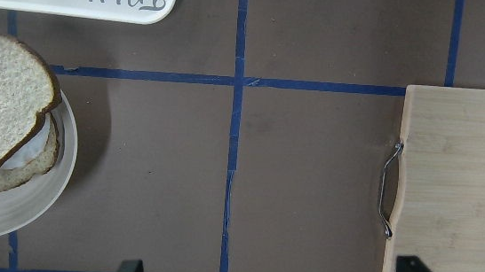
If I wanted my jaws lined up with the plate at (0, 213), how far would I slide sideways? 271mm left, more or less.
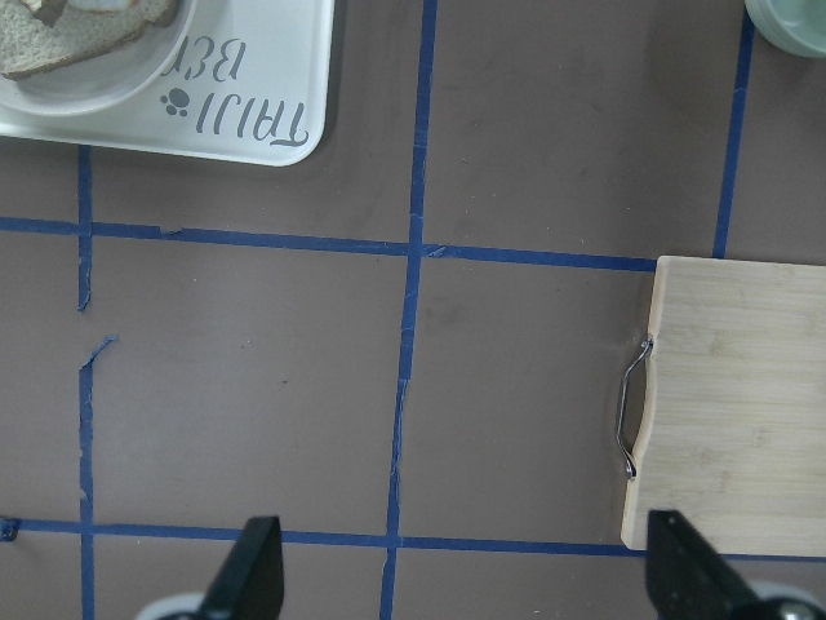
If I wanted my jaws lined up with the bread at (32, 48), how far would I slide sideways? 273mm left, more or less.
